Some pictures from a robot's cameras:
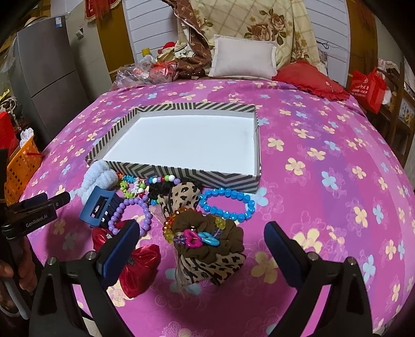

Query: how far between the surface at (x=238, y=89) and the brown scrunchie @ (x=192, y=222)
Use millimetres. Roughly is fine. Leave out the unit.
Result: 486
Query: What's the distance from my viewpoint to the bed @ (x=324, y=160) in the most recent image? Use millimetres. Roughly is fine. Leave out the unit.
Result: 236
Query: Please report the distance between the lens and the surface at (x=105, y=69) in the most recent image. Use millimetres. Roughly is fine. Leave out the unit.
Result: 1088
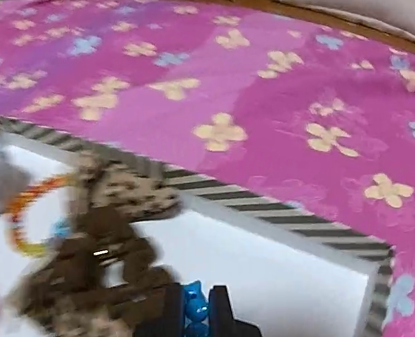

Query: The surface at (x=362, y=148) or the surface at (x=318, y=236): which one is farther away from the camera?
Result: surface at (x=362, y=148)
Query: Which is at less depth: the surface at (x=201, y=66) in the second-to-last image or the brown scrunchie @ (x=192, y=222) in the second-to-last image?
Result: brown scrunchie @ (x=192, y=222) in the second-to-last image
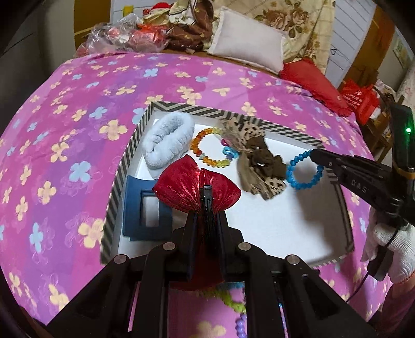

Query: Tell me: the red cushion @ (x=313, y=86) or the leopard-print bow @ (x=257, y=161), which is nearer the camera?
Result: leopard-print bow
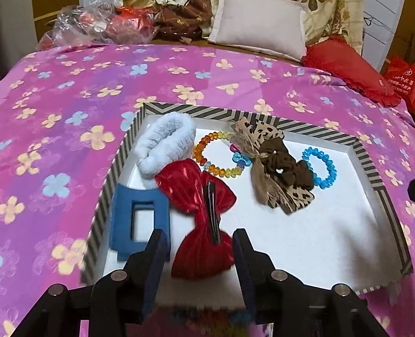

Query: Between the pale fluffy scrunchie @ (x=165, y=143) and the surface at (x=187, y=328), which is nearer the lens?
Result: surface at (x=187, y=328)
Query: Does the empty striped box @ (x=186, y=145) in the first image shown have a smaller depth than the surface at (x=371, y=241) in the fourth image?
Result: No
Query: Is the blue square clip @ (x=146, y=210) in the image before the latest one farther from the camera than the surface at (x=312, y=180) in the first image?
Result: No
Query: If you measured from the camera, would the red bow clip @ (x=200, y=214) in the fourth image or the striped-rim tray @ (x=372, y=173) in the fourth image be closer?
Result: red bow clip
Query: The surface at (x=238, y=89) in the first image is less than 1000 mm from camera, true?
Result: Yes
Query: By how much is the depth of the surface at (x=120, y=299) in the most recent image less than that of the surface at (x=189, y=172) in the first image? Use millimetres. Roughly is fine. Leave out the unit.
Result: 148
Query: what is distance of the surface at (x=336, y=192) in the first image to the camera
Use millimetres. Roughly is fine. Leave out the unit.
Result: 188
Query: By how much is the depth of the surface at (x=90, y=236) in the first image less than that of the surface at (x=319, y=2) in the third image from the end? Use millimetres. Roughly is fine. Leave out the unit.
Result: 435
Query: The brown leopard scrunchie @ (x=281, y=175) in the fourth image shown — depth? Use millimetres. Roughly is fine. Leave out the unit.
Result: 219
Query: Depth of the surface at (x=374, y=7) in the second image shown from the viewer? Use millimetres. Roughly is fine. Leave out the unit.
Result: 575
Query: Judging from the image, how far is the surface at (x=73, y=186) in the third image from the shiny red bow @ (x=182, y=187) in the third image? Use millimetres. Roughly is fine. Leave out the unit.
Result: 166
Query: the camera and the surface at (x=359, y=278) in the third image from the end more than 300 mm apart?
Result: No
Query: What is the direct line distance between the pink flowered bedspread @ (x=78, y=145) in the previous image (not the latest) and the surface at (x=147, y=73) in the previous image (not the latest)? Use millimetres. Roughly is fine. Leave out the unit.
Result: 275
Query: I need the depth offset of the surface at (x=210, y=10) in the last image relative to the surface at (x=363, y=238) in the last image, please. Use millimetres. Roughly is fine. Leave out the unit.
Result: 504
